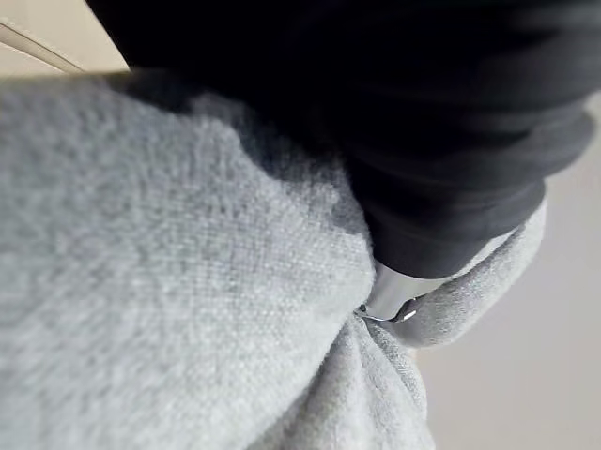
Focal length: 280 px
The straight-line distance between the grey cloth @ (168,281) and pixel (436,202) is 0.057 meters.
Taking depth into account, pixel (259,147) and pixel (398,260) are 0.045 meters apart.
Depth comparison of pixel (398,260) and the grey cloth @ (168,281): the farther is pixel (398,260).
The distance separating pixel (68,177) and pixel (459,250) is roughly 0.080 meters.
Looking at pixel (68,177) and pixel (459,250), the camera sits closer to pixel (68,177).
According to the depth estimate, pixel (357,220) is 0.070 meters from the camera.
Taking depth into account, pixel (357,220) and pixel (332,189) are 0.010 meters apart.
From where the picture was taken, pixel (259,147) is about 0.059 meters away.
